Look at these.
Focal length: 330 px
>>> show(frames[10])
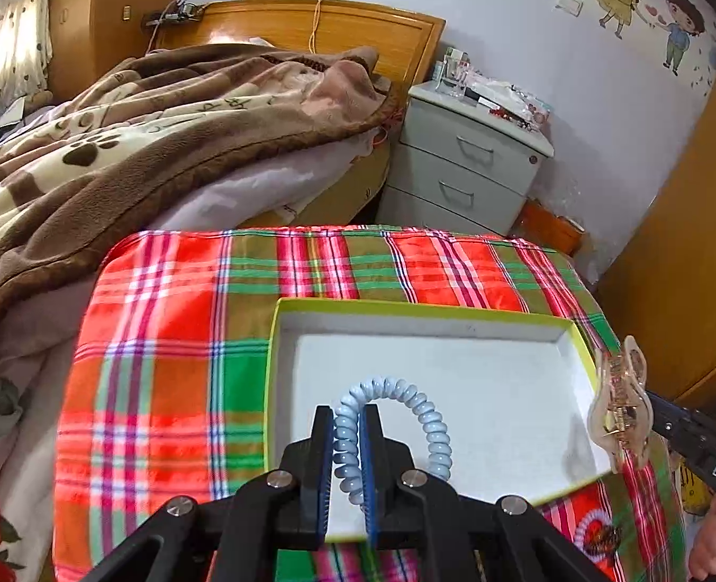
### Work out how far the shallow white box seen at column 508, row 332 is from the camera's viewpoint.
10.8 inches

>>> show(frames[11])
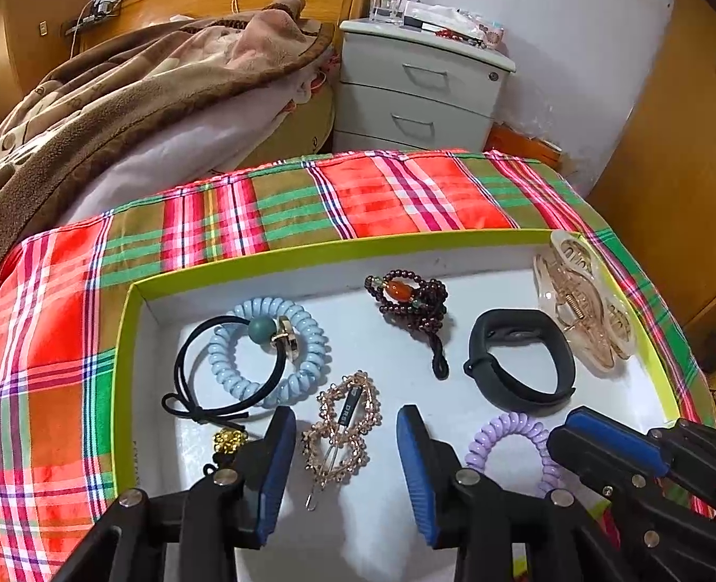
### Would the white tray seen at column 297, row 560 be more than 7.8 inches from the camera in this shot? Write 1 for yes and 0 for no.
0

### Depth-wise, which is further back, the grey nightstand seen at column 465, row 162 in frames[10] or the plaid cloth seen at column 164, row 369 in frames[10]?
the grey nightstand

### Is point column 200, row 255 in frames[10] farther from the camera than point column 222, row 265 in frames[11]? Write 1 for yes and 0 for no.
1

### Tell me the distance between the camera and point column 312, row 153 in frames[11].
29.3 inches

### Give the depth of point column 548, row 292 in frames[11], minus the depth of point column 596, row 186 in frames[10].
-33.2 inches

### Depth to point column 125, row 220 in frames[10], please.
12.5 inches

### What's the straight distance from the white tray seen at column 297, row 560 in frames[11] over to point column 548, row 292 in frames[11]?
7.5 inches

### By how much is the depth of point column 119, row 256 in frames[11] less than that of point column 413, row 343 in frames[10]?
3.4 inches

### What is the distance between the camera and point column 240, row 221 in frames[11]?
7.7 inches

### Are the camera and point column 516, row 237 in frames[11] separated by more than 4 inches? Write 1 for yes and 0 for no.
1

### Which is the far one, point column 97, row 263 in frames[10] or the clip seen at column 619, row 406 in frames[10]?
point column 97, row 263 in frames[10]

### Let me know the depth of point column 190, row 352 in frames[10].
8.1 inches

